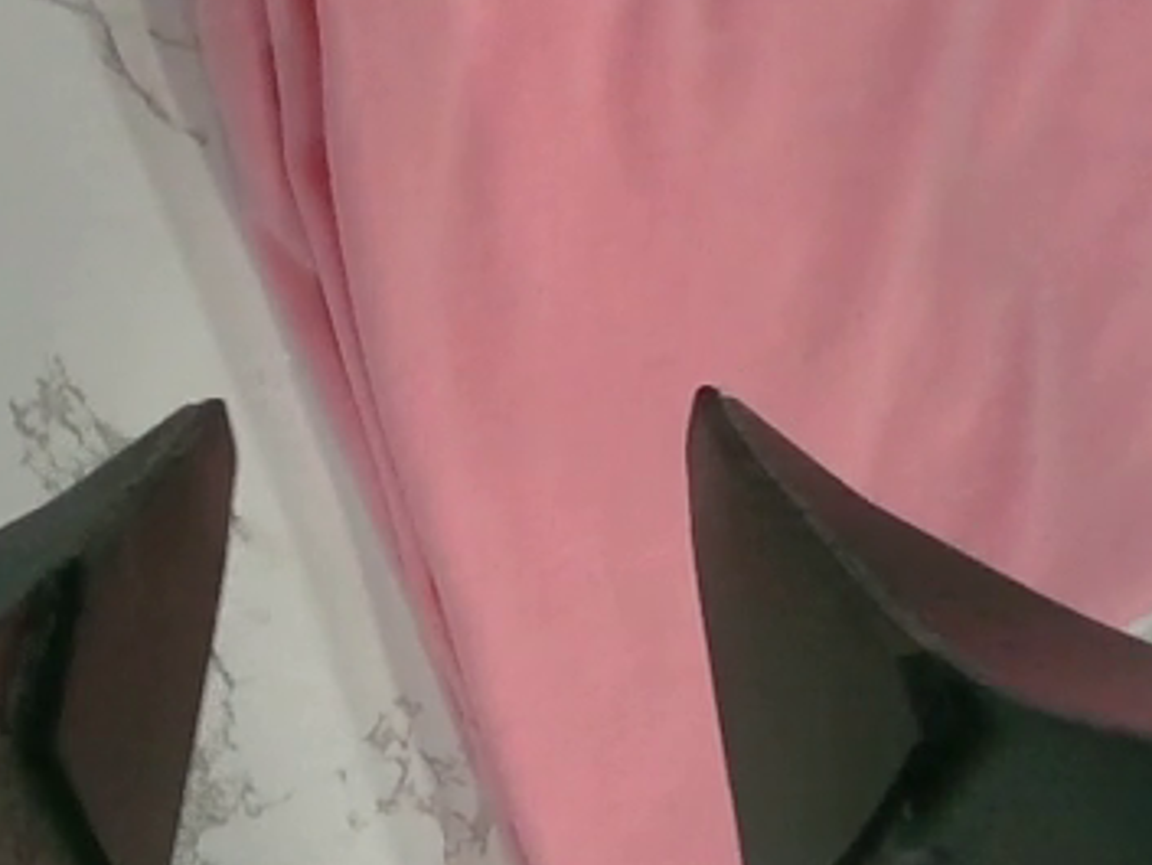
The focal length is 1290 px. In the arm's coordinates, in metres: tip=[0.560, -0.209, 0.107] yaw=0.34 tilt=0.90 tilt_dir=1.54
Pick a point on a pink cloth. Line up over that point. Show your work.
Pink cloth: at (788, 96)
Where the gripper would land: (254, 349)
Error right in the picture ≈ 0.100 m
Error up in the picture ≈ 0.047 m
Picture right, in the arm's axes = (cos(yaw), sin(yaw)) = (cos(0.34), sin(0.34)) = (0.943, 0.333)
Picture up, in the arm's axes = (-sin(yaw), cos(yaw)) = (-0.333, 0.943)
Move = error right × picture right + error up × picture up = 0.100 × (0.943, 0.333) + 0.047 × (-0.333, 0.943) = (0.079, 0.078) m
Goal = tip + move = (0.560, -0.209) + (0.079, 0.078) = (0.639, -0.131) m
Length of the move = √(0.079² + 0.078²) = 0.111 m
Lined up before moving (within 0.02 m)? 0.111 ≥ 0.02, so no
